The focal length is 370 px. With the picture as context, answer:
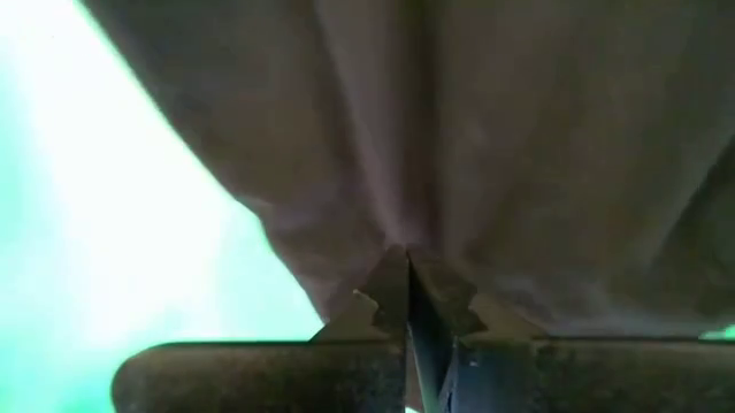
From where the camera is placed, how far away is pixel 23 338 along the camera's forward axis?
194mm

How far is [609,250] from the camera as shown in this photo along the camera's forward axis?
5.10 inches

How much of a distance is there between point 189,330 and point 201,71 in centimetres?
11.7

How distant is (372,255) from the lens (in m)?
0.141

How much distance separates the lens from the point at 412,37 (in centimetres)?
11.2

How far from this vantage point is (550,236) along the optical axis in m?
0.131

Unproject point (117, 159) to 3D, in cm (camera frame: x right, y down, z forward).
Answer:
(-9.8, -1.8, 14.4)

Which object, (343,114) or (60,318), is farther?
(60,318)

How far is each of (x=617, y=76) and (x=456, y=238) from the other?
70 mm

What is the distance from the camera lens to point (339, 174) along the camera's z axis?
5.25 inches

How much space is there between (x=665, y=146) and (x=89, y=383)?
28.3cm

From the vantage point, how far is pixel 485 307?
0.224ft

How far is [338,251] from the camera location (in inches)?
5.61

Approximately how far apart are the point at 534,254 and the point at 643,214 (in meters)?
0.037

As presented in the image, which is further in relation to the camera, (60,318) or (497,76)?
(60,318)

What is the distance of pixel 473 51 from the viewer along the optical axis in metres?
0.109

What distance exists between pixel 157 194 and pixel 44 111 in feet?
0.170

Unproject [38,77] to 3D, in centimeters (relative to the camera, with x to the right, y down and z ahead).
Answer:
(-12.2, -4.8, 13.6)

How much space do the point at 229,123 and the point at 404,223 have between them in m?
0.071

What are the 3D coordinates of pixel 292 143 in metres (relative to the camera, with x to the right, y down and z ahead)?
(-0.026, -0.022, 0.131)

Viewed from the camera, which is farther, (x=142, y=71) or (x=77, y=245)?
(x=77, y=245)
